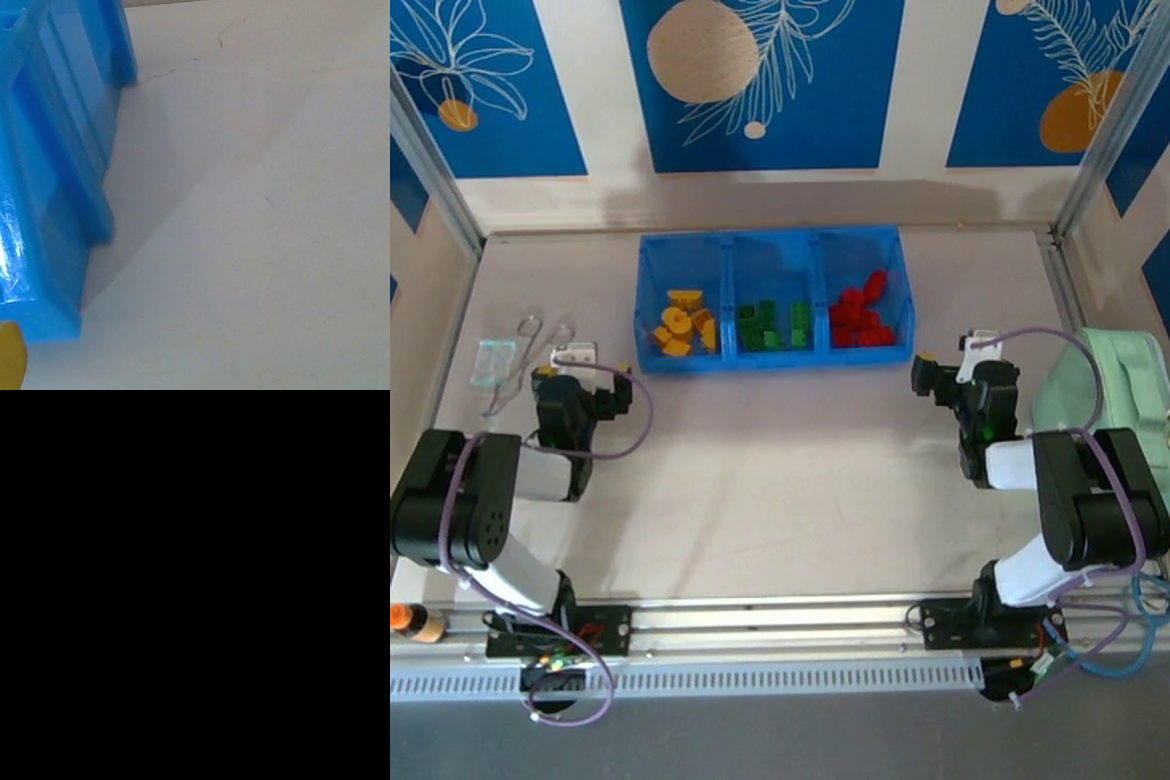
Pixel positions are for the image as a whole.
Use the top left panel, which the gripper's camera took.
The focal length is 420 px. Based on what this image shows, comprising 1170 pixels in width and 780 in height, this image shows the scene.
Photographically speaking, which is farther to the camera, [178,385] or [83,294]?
[83,294]

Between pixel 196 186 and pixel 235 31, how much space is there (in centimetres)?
16.8

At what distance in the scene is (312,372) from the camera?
158mm

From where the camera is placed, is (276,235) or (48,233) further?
(276,235)

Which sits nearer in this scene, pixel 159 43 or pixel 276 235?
pixel 276 235

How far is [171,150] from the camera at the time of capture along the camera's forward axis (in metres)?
0.253

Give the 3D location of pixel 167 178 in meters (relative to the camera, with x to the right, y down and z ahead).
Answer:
(-0.015, -0.009, 0.238)

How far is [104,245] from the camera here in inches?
8.42

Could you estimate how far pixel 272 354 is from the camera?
16.5 centimetres

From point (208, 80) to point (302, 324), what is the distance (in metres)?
0.186

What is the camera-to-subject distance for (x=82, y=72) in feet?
0.681

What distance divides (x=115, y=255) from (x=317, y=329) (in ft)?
0.328

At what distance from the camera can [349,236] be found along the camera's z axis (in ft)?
0.642

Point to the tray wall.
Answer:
(27, 151)

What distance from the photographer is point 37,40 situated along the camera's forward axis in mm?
145

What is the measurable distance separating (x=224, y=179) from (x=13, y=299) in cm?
12.8

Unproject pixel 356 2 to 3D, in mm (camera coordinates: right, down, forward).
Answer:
(137, -163, 346)

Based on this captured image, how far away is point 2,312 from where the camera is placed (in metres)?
0.139
